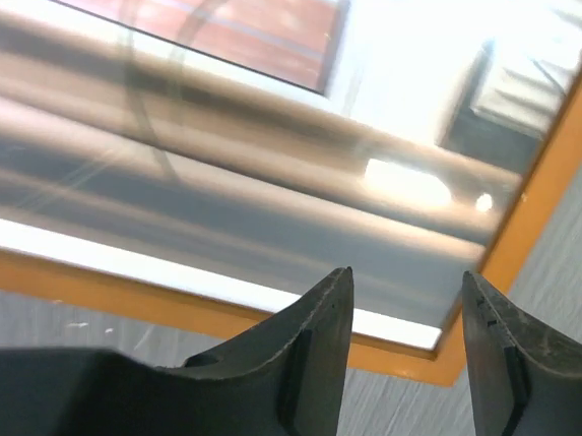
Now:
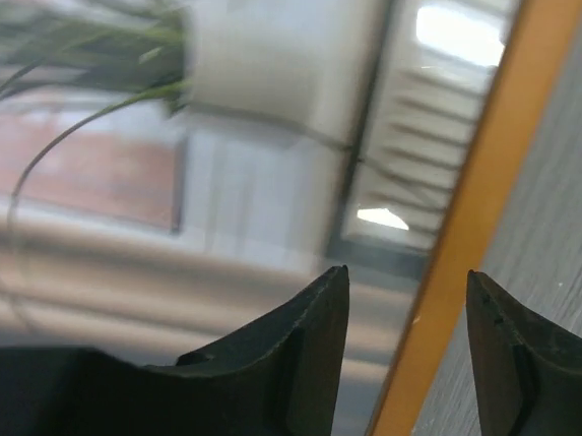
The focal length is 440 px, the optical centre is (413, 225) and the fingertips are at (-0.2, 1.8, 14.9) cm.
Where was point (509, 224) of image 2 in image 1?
out of view
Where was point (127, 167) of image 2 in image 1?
[291, 18]
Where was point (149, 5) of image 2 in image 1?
out of view
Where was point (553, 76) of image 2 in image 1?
out of view
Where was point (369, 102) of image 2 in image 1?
out of view
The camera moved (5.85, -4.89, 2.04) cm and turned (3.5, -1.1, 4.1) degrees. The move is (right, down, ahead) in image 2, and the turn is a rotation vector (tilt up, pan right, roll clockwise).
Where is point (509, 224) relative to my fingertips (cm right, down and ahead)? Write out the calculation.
Same point in image 1: out of view, so can't triangulate
Depth by eye ~ 20.7 cm
Right of the camera = (x - centre x) * depth / focal length = (509 - 413) * 20.7 / 440 = 4.5 cm
Down from the camera = (y - centre y) * depth / focal length = (224 - 225) * 20.7 / 440 = 0.0 cm
From the fingertips = (right, down, depth) - fingertips = (4.5, 0.0, 20.7) - (-0.2, 1.8, 14.9) = (4.7, -1.8, 5.8) cm
Between the fingers? no
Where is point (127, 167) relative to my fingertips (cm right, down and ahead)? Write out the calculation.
Same point in image 1: (291, 18)
Lens distortion: small
Corrected for the turn = (291, 18) rotated by (-3.5, 1.1, -4.1) degrees = (290, 59)
Disparity in x = 290 - 127 = 163 px
Pixels from centre = 290 - 413 = -123 px
Depth = (focal length * move right - pixels from centre * move ahead) / disparity = (440 * 5.85 - (-123) * 2.04) / 163 = (2574 - (-250.92)) / 163 = 2824.92 / 163 = 17.3 cm
Right of the camera ~ -11.4 cm
Down from the camera ~ -2.3 cm
From the fingertips = (right, down, depth) - fingertips = (-11.4, -2.3, 17.3) - (-0.2, 1.8, 14.9) = (-11.2, -4.1, 2.4) cm
Between the fingers? no
